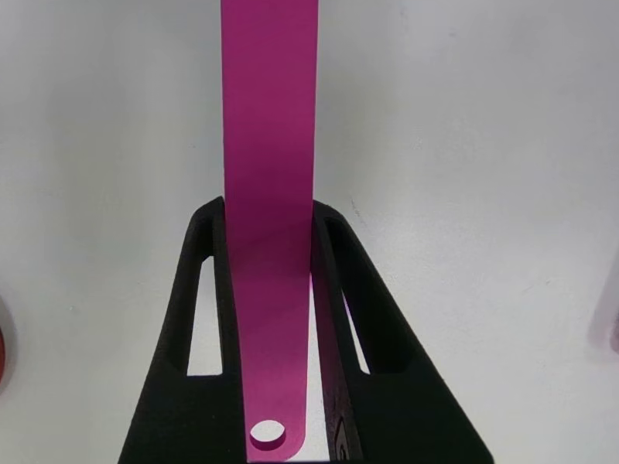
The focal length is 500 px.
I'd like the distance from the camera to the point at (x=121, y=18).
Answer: ~14 cm
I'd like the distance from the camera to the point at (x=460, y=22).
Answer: ~17 cm
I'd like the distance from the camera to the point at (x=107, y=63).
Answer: ~15 cm
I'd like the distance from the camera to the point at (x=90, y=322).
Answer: ~17 cm
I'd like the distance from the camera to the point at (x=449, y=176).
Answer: ~18 cm
